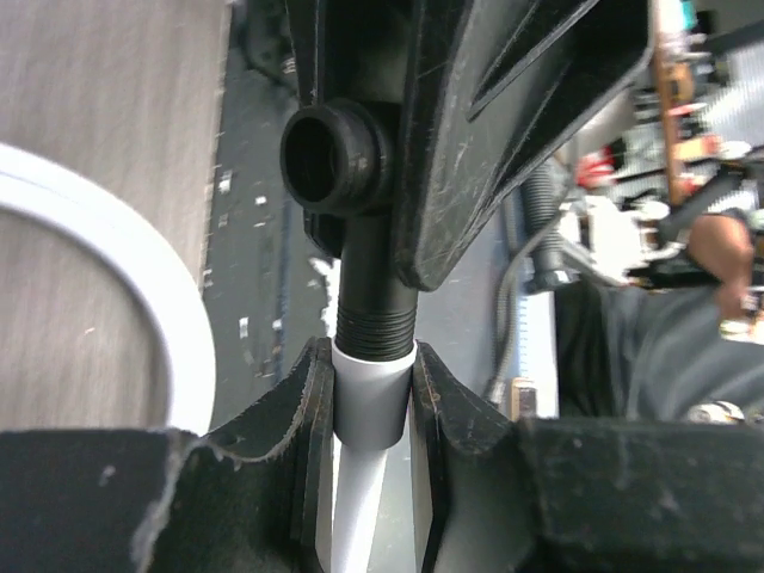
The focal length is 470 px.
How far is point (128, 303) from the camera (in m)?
0.25
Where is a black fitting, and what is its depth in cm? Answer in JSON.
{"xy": [377, 307], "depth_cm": 11.3}
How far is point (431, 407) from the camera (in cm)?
8.9
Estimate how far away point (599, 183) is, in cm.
357.7
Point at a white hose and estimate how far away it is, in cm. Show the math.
Location: (43, 191)
Edge pixels: (27, 153), (214, 393)
Span in the image = √((214 − 27)² + (393 − 153)²) = 304 px
Physical span ≈ 14.9 cm
Distance from the camera = focal length × physical span / span in the image = 470 × 14.9 / 304 = 23.0 cm
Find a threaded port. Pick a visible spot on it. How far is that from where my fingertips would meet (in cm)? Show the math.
Where the fingertips would meet: pixel (372, 346), depth ≈ 14.9 cm
Threaded port: pixel (375, 337), depth ≈ 11.5 cm
Forward = object depth − fingertip depth = 11.5 − 14.9 = -3.4 cm
Right of the fingertips ≈ 0.1 cm
Down from the fingertips ≈ -0.6 cm
Distance = √(forward² + right² + down²) = √((-3.4)² + 0.1² + (-0.6)²) = 3.5 cm
